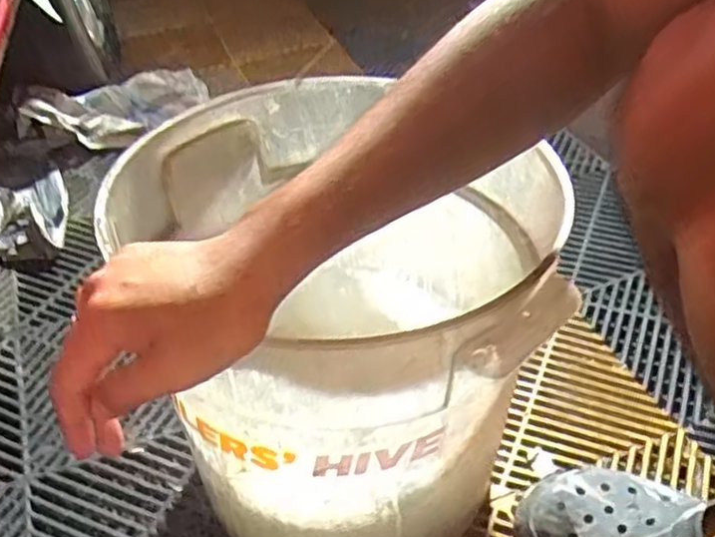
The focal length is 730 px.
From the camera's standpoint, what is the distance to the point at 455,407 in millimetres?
456

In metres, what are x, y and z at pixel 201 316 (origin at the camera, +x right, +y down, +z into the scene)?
(-0.074, 0.023, 0.350)

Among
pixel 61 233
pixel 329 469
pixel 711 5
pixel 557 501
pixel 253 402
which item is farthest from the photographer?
pixel 61 233

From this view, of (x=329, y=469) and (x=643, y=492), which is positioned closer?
(x=329, y=469)

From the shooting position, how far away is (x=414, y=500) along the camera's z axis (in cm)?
50.7

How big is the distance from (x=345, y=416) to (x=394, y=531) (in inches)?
6.18

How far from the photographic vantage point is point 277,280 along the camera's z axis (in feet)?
1.197

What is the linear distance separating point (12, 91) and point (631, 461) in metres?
0.827

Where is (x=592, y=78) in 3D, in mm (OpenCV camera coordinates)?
(128, -103, 400)

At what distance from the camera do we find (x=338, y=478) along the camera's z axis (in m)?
0.472

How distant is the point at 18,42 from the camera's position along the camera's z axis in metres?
0.847

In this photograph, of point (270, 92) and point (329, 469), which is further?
point (270, 92)

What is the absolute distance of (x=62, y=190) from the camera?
3.262ft

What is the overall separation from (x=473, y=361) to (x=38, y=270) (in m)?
0.655

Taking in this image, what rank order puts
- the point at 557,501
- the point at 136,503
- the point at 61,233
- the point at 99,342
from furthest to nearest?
the point at 61,233 > the point at 136,503 > the point at 557,501 > the point at 99,342

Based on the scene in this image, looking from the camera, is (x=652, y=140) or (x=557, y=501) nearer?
(x=652, y=140)

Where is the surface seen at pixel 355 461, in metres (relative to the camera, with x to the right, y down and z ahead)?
(-0.001, 0.122, 0.458)

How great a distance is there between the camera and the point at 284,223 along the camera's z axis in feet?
1.202

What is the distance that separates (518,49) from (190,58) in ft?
3.511

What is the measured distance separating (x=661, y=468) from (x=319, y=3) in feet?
3.301

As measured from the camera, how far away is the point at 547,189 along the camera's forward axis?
51.1cm

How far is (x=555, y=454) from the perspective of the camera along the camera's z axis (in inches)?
26.51

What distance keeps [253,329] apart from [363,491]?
0.177 m
